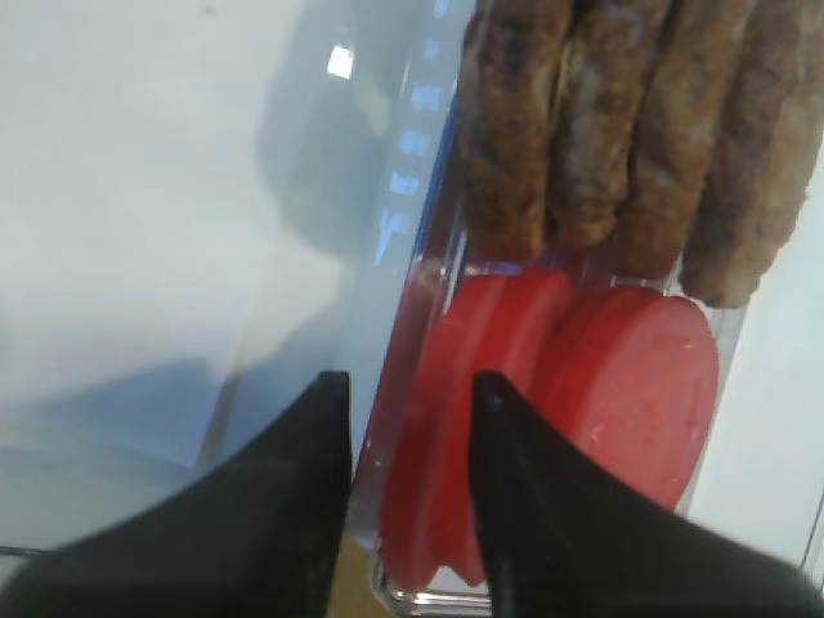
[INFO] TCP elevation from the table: 6.7cm
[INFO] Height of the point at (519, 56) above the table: 8.1cm
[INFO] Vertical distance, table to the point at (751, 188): 6.1cm
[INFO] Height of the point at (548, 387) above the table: 4.0cm
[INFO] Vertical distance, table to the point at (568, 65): 7.2cm
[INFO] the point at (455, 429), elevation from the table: 6.0cm
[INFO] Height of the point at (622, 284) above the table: 3.2cm
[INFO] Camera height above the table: 18.0cm
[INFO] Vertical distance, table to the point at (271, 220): 0.0cm
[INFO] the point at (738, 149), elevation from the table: 6.3cm
